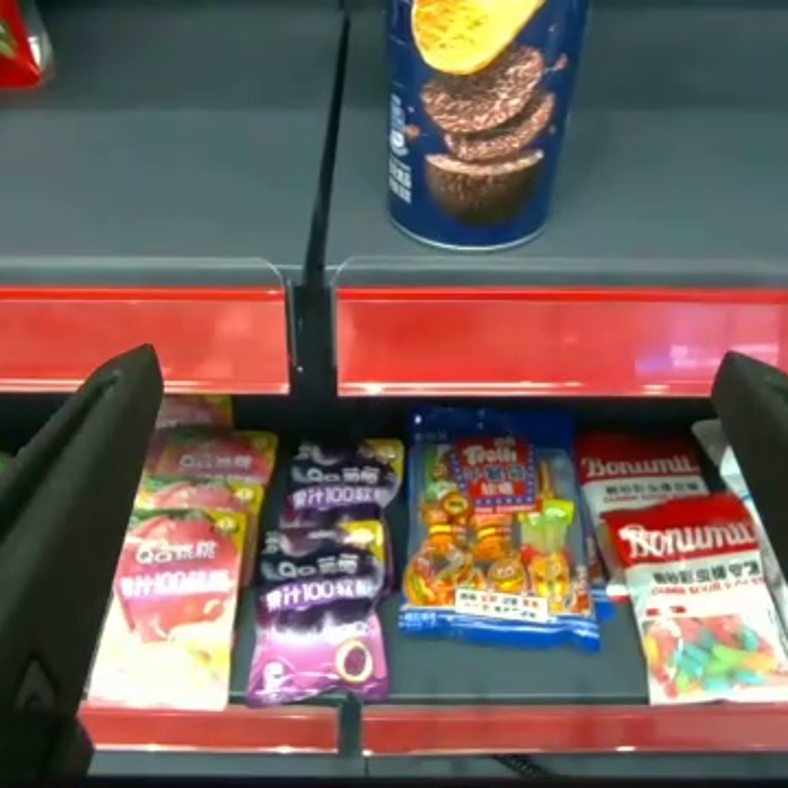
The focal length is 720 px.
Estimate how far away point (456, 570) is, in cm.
59.9
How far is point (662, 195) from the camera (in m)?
0.29
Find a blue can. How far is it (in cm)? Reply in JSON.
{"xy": [484, 53], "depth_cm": 22.1}
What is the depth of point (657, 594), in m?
0.59
